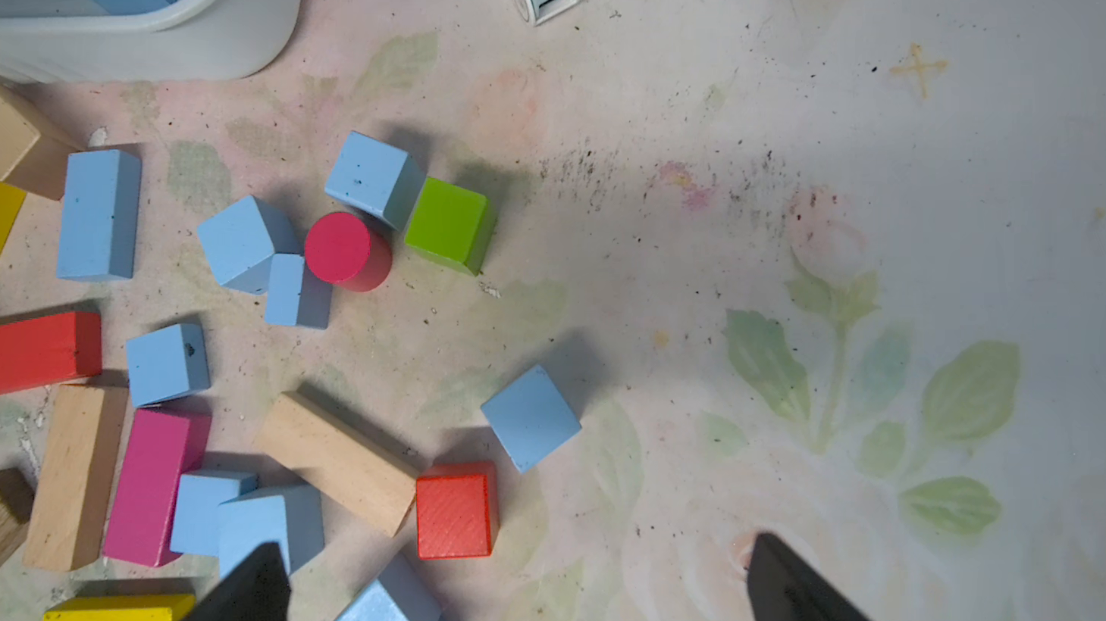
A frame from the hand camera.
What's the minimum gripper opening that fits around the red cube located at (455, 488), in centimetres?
3.2 cm.
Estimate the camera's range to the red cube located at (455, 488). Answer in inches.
8.1 in.
